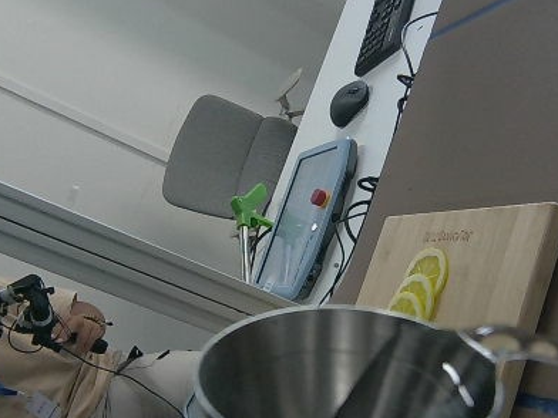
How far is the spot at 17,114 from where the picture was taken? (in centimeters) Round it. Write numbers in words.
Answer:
Two hundred forty-six centimetres.
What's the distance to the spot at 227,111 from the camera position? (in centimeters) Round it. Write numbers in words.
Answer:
Two hundred thirty centimetres.
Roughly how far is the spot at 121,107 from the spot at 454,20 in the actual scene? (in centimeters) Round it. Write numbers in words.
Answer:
One hundred ninety-nine centimetres.
